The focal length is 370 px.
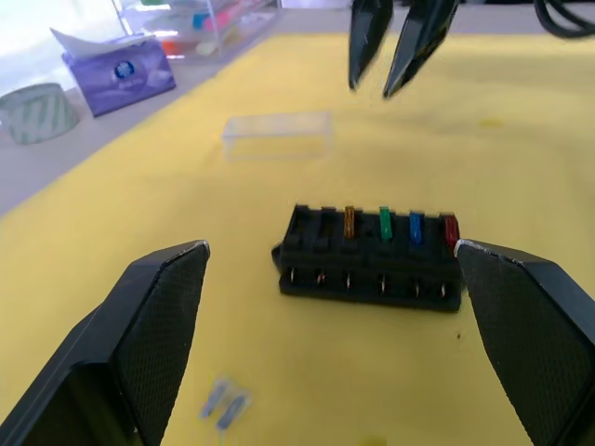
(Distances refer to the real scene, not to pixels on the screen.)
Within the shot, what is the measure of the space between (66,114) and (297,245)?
16.44 inches

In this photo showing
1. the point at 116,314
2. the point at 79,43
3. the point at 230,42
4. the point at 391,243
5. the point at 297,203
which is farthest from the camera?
the point at 230,42

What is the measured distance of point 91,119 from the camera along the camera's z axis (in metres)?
0.470

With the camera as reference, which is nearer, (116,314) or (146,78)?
(116,314)

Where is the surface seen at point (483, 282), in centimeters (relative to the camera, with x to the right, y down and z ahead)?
(4.4, 1.4, 8.6)

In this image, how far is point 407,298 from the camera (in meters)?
0.186

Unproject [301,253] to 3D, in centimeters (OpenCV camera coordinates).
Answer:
(0.2, 1.6, 19.2)

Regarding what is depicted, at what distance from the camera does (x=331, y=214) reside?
20.7cm

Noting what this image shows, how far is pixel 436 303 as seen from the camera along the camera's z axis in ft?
0.600

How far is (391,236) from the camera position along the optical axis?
7.27 inches

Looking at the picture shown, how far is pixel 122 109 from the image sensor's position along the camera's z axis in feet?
1.587

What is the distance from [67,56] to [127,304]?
53.3 cm

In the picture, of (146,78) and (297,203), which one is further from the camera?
(146,78)

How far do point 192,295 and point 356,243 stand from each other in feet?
0.366

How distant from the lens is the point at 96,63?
1.465 ft

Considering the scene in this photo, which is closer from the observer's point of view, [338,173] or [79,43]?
[338,173]

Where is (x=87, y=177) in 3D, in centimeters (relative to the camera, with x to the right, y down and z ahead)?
(-19.3, -4.1, 33.1)

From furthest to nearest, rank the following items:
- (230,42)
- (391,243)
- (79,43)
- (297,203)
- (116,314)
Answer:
(230,42) → (79,43) → (297,203) → (391,243) → (116,314)

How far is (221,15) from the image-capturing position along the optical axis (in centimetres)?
56.3

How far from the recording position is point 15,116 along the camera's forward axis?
0.424 meters

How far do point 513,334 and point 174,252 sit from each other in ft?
0.250

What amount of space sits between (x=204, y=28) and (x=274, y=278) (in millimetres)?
490

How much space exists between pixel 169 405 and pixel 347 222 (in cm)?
13.7
